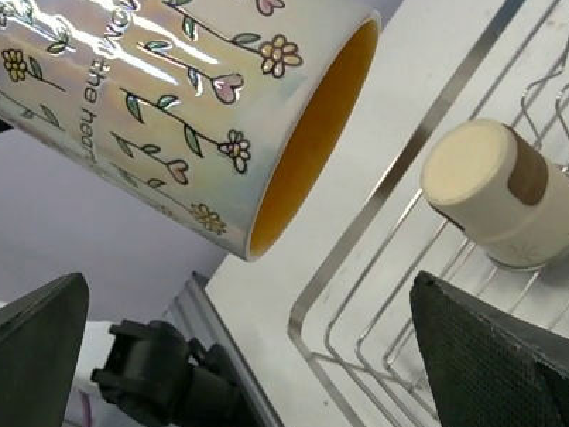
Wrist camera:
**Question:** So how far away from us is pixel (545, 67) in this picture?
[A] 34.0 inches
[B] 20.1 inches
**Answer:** [B] 20.1 inches

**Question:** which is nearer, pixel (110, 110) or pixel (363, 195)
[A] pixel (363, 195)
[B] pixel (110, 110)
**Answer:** [B] pixel (110, 110)

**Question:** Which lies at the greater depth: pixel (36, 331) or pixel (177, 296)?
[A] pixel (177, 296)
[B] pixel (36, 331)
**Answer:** [A] pixel (177, 296)

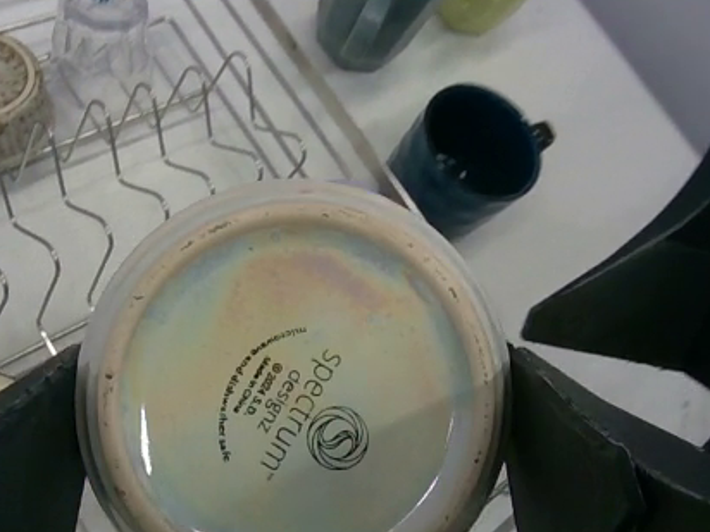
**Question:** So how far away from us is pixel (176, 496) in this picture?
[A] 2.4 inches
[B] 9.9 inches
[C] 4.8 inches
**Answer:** [C] 4.8 inches

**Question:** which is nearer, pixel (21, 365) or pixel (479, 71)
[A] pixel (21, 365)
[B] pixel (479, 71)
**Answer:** [A] pixel (21, 365)

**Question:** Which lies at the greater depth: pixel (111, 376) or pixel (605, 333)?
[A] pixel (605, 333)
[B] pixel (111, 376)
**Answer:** [A] pixel (605, 333)

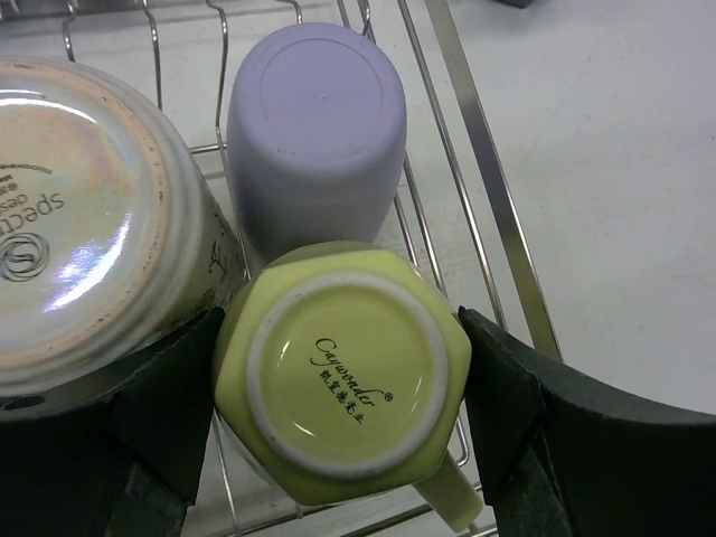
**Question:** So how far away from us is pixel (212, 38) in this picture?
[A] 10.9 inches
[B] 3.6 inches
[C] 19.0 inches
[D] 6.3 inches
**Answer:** [A] 10.9 inches

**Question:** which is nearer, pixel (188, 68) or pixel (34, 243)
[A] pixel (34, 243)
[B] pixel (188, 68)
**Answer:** [A] pixel (34, 243)

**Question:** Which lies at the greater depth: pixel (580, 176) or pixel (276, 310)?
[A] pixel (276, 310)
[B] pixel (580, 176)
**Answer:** [B] pixel (580, 176)

